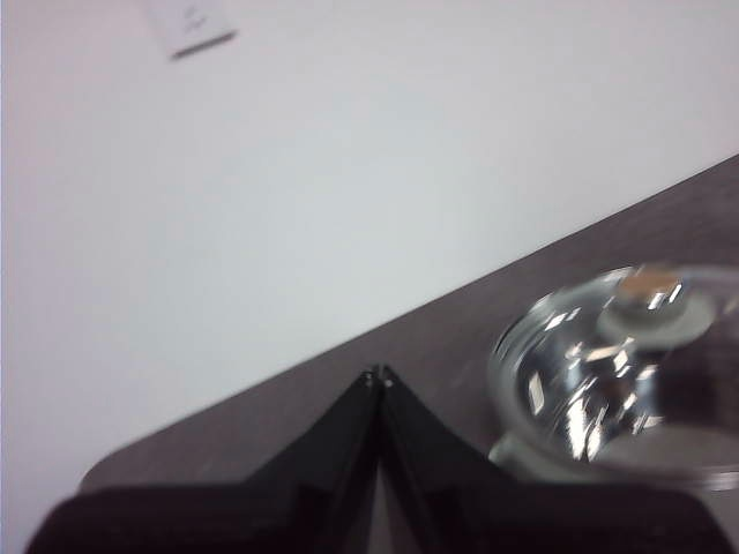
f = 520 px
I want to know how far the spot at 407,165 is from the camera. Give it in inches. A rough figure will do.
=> It's roughly 31 inches from the lens.
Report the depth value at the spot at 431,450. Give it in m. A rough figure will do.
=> I'd estimate 0.09 meters.
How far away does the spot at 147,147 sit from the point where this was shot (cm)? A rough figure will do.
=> Looks like 68 centimeters.
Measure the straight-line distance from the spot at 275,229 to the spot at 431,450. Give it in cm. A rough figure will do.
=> Around 69 centimeters.
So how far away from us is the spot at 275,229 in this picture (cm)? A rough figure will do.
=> I'd say 76 centimeters.
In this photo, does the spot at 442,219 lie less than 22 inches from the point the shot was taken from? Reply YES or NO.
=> NO
